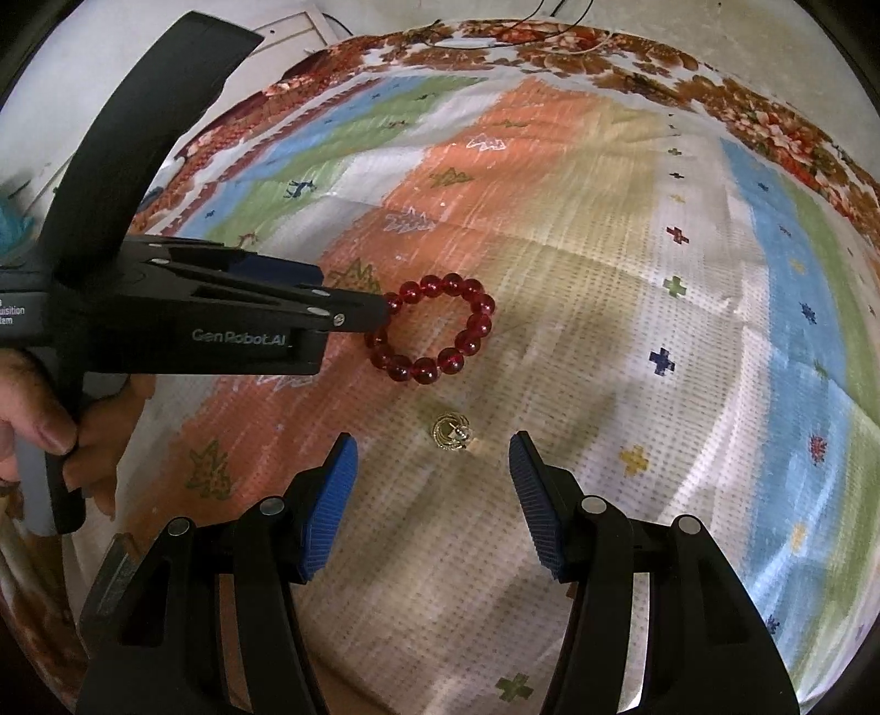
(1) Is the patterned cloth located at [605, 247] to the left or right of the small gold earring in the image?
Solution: right
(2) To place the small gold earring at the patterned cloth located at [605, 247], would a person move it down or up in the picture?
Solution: up
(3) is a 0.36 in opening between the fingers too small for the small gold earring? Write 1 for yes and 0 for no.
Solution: 1
